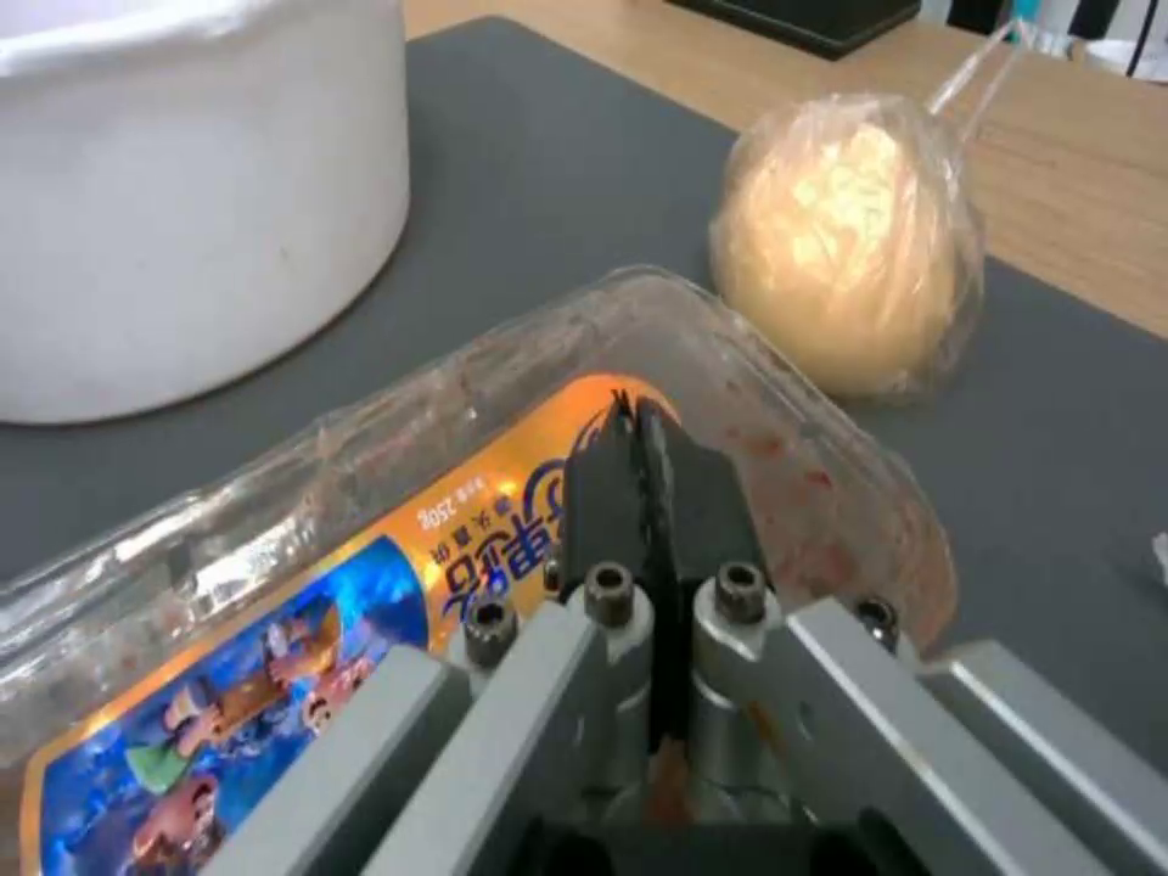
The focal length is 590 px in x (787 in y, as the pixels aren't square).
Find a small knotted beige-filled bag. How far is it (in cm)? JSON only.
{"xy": [852, 243], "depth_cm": 17.3}
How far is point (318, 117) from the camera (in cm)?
19.1
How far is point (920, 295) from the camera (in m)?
0.175
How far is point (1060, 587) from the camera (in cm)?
15.5
